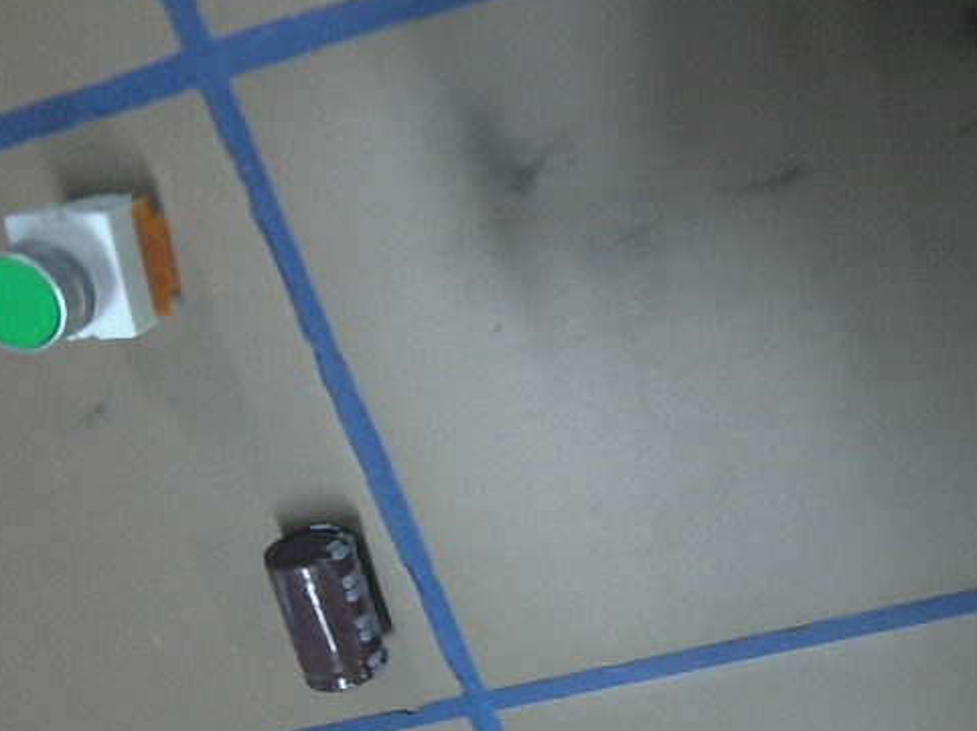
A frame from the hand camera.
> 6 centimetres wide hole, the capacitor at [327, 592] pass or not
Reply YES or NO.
YES
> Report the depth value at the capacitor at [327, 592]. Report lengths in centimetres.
31.1 centimetres
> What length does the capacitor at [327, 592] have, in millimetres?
56 millimetres
